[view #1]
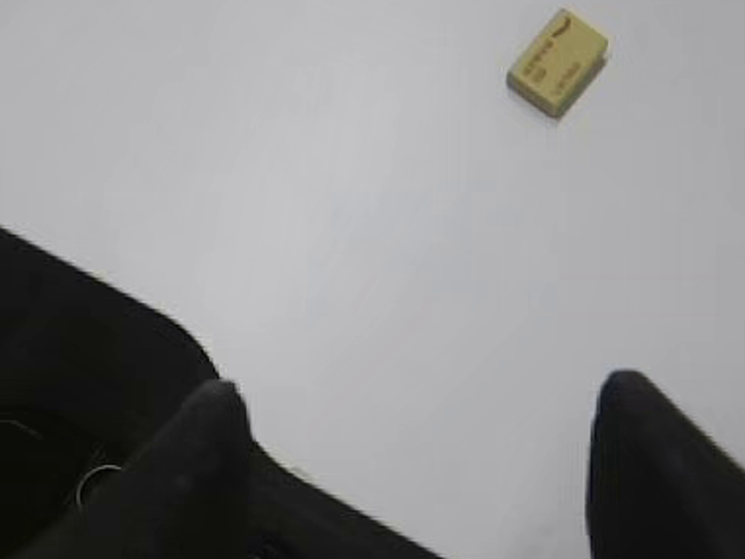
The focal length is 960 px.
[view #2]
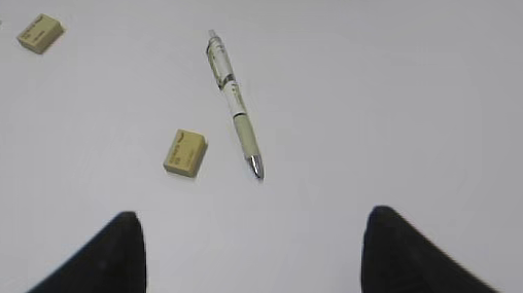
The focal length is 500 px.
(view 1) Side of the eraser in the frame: right.
